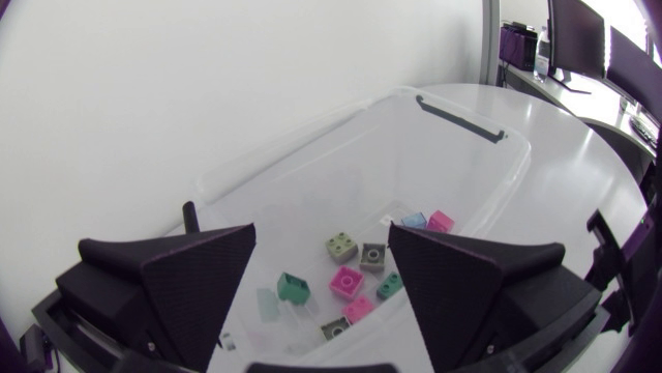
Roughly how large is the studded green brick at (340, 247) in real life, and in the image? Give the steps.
True span ≈ 3.5 cm
Opposite edges: (330, 255), (352, 239)
Span in the image = sqrt((352 - 330)^2 + (255 - 239)^2) = 27 px
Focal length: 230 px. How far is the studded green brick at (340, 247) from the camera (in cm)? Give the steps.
Depth = focal length * true span / span in the image = 230 * 3.5 / 27 = 29.8 cm
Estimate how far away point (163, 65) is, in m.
0.285
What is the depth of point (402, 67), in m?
0.679
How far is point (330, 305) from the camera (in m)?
0.249
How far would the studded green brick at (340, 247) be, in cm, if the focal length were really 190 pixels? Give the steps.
Depth = focal length * true span / span in the image = 190 * 3.5 / 27 = 24.6 cm
